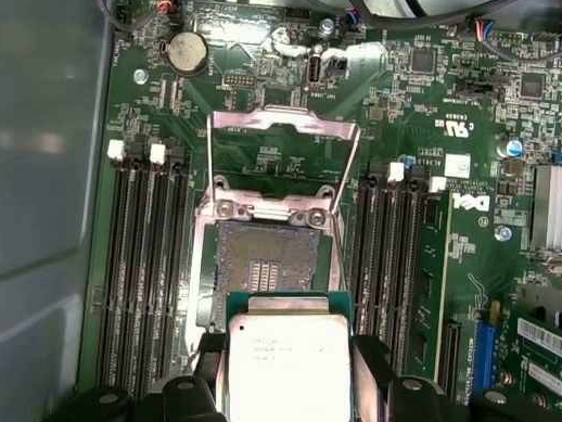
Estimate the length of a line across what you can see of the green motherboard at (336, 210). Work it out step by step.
True span ≈ 22.5 cm
Endpoints: (97, 192), (530, 226)
Span in pixels = √((530 - 97)² + (226 - 192)²) = 434 px
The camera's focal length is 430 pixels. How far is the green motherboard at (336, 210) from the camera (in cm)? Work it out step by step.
Depth = focal length × true span / span in pixels = 430 × 22.5 / 434 = 22.3 cm
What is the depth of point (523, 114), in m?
0.223
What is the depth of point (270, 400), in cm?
13.6
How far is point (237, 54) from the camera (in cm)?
22.5
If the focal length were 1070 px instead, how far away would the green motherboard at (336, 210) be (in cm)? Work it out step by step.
Depth = focal length × true span / span in pixels = 1070 × 22.5 / 434 = 55.5 cm
